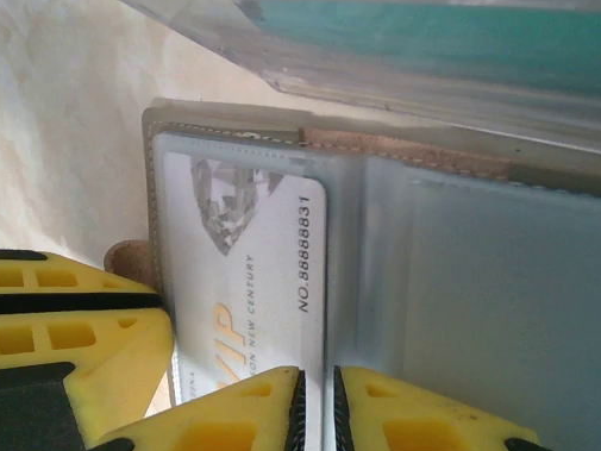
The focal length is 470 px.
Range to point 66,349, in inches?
Approx. 4.2 inches
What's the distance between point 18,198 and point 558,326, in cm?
Approx. 22.5 centimeters
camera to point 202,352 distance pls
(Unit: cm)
Approx. 12.7 centimeters
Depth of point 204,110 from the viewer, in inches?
Approx. 4.7 inches
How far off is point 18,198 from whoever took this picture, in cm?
Approx. 21.7 centimeters
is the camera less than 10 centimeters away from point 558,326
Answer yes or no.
Yes
